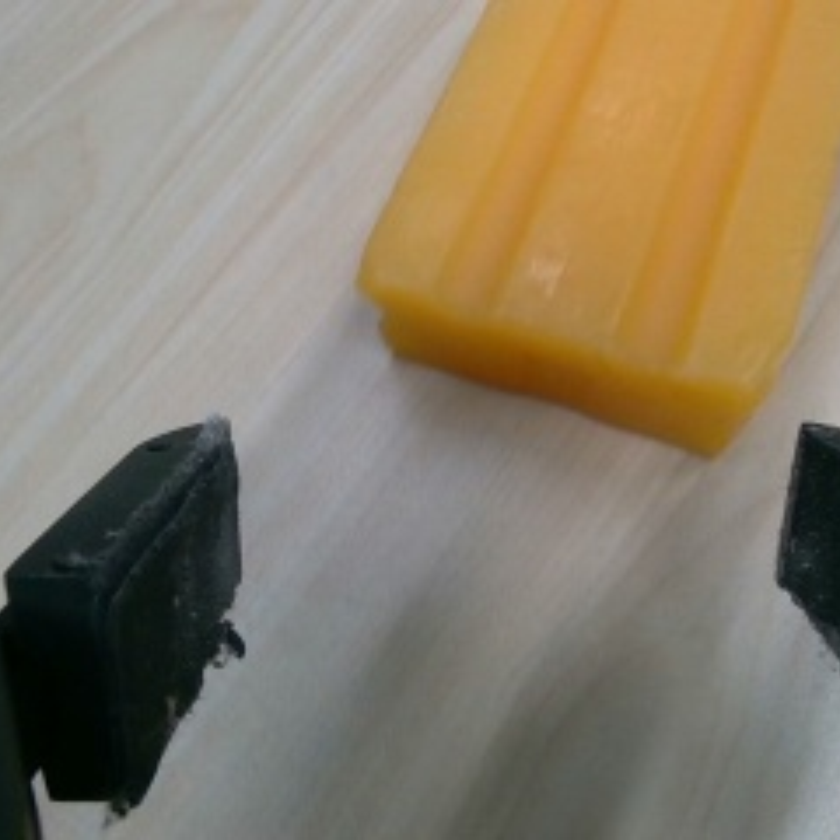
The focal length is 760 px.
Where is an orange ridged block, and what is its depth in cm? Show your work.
Position in the image: (596, 236)
Edges: (436, 114), (817, 235)
Apparent span = √((817 - 436)² + (235 - 114)²) = 400 px
Real span ≈ 6.7 cm
Distance from the camera = focal length × real span / apparent span = 760 × 6.7 / 400 = 12.7 cm
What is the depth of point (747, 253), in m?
0.120
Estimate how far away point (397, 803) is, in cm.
12.6
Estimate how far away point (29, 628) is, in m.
0.065
